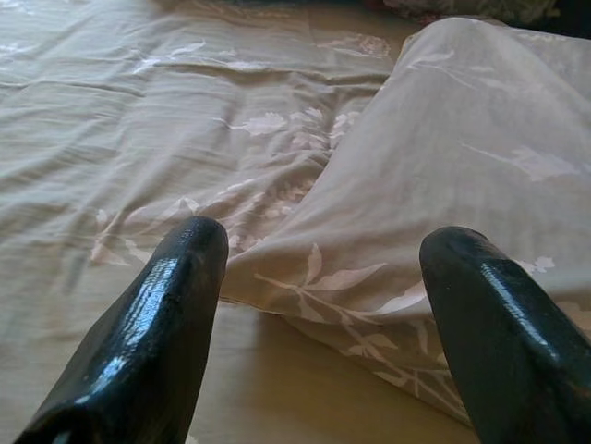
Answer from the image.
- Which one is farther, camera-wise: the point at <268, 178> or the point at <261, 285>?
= point at <268, 178>
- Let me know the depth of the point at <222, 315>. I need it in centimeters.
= 31.3
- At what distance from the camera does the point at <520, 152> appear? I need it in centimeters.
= 34.5
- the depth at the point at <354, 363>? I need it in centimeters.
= 29.5
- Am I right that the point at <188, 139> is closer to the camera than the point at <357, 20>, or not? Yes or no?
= yes
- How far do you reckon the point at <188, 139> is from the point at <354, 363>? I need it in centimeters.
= 32.7
